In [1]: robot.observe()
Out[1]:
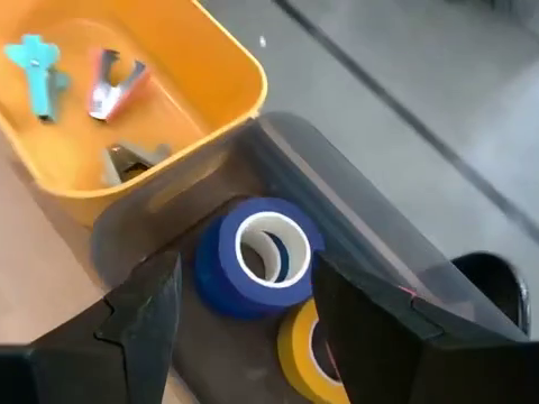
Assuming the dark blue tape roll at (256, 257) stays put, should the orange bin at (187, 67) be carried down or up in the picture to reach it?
down
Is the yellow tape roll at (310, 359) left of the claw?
no
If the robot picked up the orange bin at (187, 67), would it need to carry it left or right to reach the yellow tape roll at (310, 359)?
right
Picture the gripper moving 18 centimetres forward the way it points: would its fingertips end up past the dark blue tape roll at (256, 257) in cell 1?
yes
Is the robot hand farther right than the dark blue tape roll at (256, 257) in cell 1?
no
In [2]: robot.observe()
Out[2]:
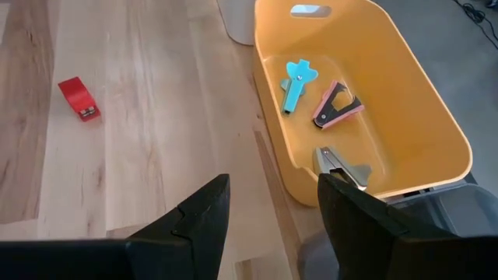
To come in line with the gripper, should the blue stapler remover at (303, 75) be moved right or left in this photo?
left
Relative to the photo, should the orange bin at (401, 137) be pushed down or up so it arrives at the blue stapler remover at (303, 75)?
up
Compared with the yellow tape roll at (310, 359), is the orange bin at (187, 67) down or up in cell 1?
up
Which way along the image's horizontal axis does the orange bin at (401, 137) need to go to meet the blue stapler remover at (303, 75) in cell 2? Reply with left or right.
left
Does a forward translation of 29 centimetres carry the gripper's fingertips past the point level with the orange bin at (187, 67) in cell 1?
yes
